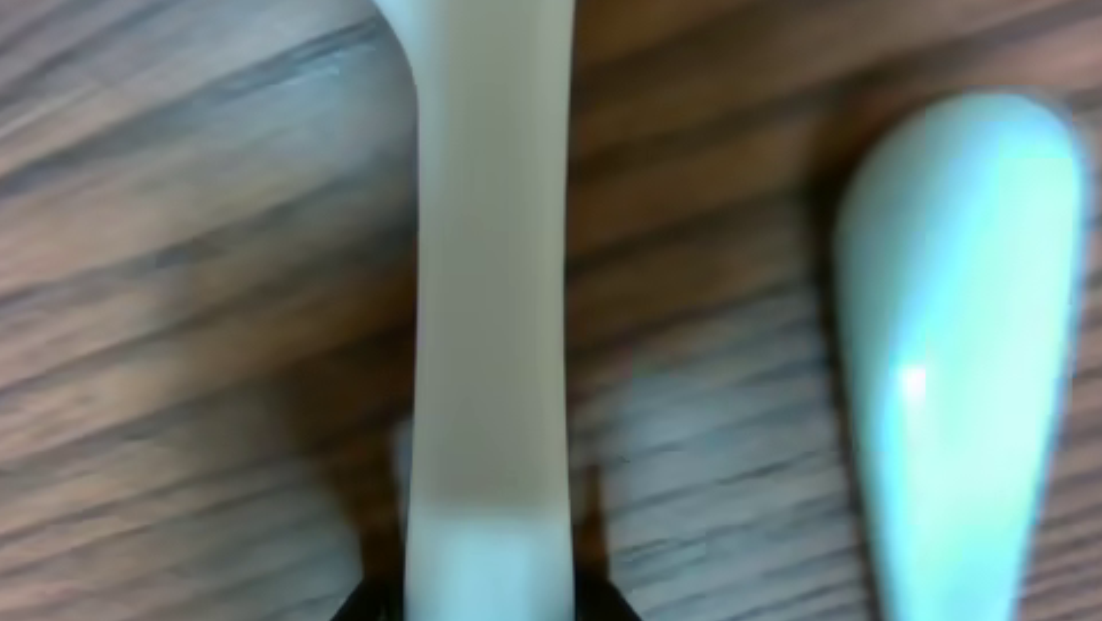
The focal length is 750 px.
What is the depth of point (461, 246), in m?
0.070
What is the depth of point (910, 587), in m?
0.084
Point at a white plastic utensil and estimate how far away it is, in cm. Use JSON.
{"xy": [961, 232], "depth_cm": 6.2}
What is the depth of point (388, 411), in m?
0.082
